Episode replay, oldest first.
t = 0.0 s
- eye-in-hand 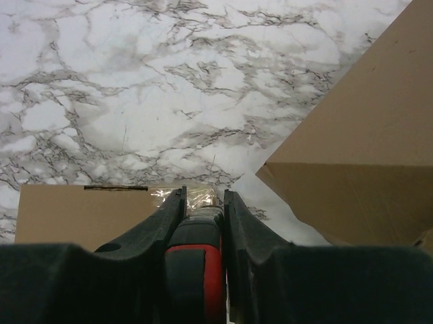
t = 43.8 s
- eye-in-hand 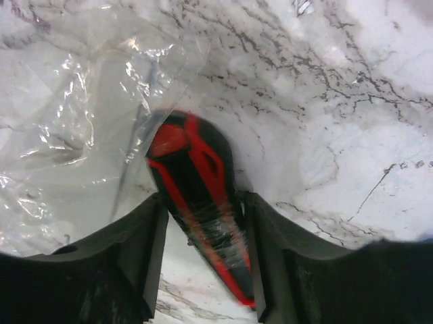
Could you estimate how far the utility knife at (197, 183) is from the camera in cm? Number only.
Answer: 12.2
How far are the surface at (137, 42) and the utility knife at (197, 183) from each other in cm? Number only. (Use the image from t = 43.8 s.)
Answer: 6.5
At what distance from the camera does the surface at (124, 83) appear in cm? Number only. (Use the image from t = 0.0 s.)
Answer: 32.6
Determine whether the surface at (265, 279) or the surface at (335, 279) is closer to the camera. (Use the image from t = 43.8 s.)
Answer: surface at (335, 279)
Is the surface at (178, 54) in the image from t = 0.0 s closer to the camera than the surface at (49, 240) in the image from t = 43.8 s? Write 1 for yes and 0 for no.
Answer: 0
